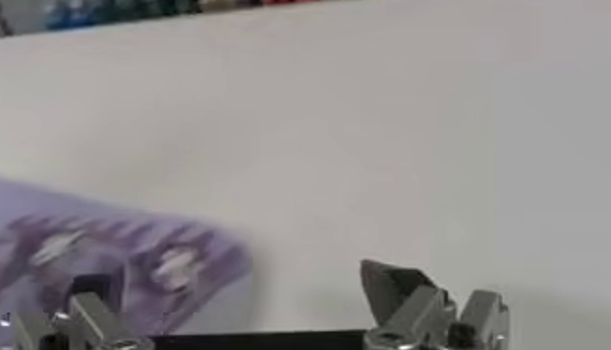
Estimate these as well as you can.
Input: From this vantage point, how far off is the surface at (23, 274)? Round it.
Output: 34 cm or so.
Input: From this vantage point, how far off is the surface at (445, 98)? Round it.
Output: 42 cm or so.
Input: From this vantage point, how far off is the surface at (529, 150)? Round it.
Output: 36 cm or so.
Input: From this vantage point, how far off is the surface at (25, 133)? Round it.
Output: 49 cm or so.
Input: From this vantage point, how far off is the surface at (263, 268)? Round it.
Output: 32 cm or so.
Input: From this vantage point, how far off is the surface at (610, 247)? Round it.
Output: 29 cm or so.
